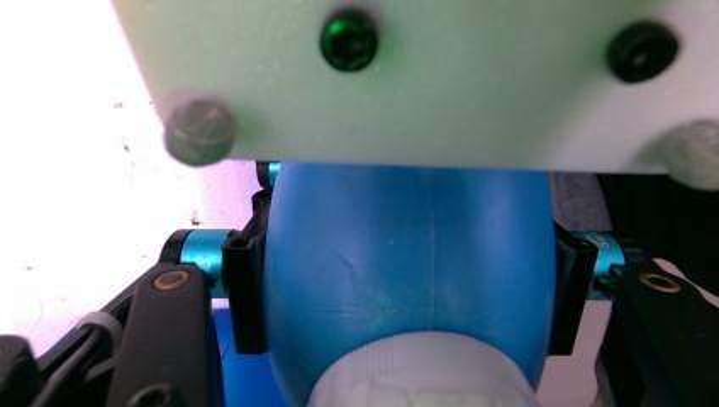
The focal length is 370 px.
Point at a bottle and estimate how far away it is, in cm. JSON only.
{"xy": [407, 255], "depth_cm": 6.6}
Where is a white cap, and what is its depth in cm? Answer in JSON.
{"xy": [424, 373], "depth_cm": 5.4}
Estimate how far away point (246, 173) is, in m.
0.292
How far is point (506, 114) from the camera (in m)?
0.041
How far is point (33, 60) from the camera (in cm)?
25.9
